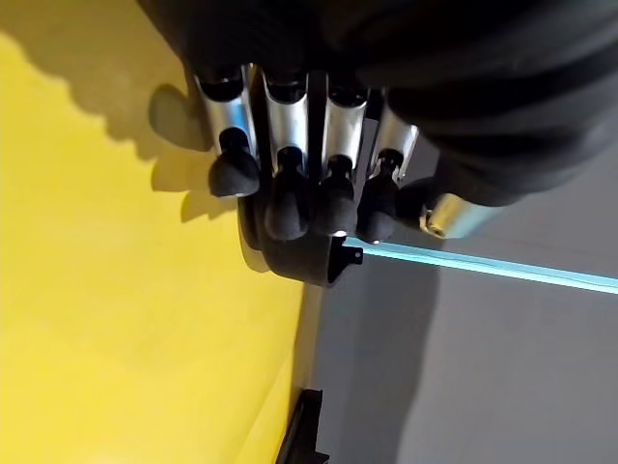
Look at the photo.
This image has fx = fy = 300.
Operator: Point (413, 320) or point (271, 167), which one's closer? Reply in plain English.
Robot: Between point (413, 320) and point (271, 167), the nearer to the camera turns out to be point (271, 167).
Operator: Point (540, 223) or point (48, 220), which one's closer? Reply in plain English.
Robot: Between point (540, 223) and point (48, 220), the nearer to the camera turns out to be point (48, 220).
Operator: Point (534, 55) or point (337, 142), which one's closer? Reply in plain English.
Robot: Between point (534, 55) and point (337, 142), the nearer to the camera turns out to be point (534, 55).
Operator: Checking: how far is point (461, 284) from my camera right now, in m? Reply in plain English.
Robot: In this image, the depth of point (461, 284) is roughly 0.762 m.
